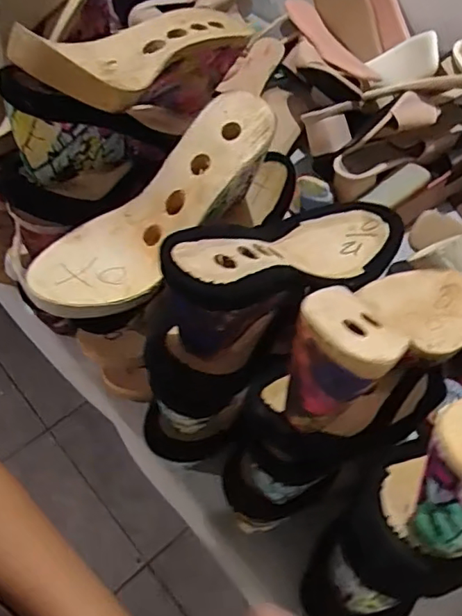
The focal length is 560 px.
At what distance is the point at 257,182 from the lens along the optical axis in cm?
49.4

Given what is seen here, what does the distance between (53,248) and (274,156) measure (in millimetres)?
204

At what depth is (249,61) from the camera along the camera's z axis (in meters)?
0.867

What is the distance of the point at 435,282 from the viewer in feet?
1.482

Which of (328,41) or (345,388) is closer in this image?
(345,388)

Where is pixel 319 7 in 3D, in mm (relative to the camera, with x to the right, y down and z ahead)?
(147, -502, 930)

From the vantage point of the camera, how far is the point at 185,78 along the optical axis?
0.491m

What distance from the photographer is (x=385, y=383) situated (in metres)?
0.417

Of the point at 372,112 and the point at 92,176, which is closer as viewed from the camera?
the point at 92,176

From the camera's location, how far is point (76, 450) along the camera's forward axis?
1.303 metres

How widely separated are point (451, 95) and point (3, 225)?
621 millimetres

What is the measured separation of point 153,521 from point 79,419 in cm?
29.5

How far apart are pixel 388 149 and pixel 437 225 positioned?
150 mm

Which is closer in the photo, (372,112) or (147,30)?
(147,30)

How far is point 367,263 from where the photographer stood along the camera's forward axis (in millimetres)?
449

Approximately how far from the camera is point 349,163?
2.470 feet

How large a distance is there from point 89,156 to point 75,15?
0.148 metres

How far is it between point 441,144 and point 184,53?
1.450 ft

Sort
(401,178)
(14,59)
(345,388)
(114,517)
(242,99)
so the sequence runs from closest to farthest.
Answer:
(345,388) → (14,59) → (242,99) → (401,178) → (114,517)

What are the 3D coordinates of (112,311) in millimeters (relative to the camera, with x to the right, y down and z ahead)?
(-93, 3, 438)

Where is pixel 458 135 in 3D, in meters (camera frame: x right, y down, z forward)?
(0.326, -0.247, 0.799)

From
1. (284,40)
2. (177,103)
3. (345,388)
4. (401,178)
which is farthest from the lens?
(284,40)

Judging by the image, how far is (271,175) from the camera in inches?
19.29
